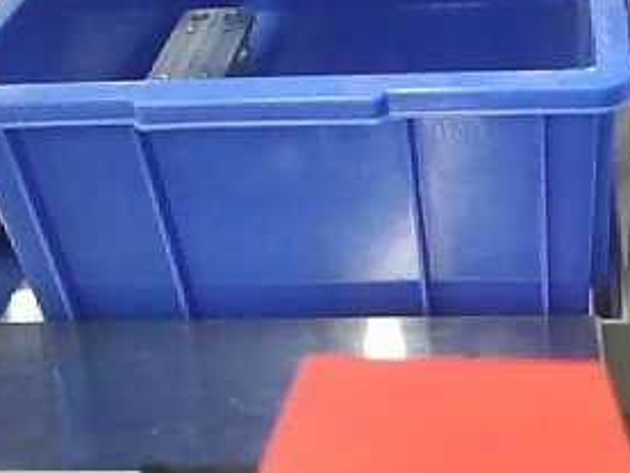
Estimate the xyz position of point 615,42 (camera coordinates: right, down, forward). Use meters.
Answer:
(0.143, -0.094, 0.529)

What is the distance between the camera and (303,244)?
59.3cm

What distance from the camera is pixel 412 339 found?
1.890ft

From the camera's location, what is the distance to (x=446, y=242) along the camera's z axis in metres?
0.577

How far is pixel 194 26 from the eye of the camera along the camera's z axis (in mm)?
868

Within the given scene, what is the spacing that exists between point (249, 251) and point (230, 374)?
6.9 centimetres

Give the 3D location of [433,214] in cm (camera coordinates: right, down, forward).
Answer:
(6.0, -1.1, 56.7)

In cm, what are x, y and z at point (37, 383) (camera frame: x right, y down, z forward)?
(-13.6, 7.3, 58.0)

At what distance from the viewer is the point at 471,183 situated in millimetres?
552

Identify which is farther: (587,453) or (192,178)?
(192,178)

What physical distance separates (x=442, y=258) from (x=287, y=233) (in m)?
0.081

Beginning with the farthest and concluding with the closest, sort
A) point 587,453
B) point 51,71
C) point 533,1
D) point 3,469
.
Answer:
point 533,1 > point 51,71 > point 3,469 > point 587,453

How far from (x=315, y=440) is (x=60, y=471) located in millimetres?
448

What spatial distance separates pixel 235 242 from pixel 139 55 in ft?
0.856

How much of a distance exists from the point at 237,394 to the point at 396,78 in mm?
170

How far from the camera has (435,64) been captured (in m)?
0.869

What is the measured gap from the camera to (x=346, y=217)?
1.894 feet

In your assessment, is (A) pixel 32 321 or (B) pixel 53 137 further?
(A) pixel 32 321

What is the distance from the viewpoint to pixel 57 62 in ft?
2.258

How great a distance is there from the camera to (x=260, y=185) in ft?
1.883

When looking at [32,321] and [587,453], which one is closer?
[587,453]

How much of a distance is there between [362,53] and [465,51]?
83 millimetres

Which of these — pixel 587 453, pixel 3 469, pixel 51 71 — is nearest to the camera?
pixel 587 453
